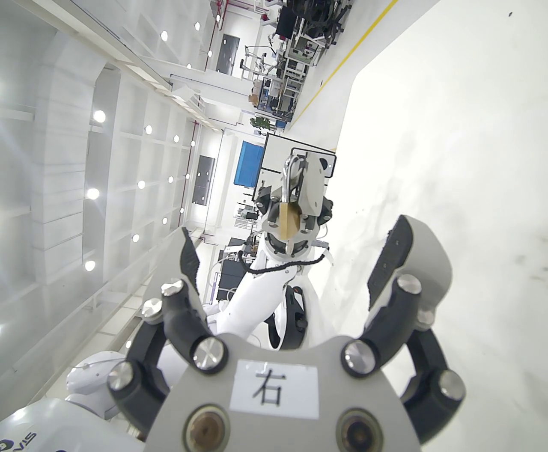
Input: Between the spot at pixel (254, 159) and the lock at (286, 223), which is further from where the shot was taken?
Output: The spot at pixel (254, 159).
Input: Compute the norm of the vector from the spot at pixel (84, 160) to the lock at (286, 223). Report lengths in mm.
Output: Approximately 4270 millimetres.
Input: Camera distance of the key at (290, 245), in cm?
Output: Approximately 26.9 centimetres.
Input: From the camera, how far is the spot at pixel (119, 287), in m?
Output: Approximately 4.424 metres.
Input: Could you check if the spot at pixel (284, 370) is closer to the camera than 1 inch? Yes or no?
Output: No.
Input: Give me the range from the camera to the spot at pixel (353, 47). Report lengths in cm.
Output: Approximately 283.9 centimetres.
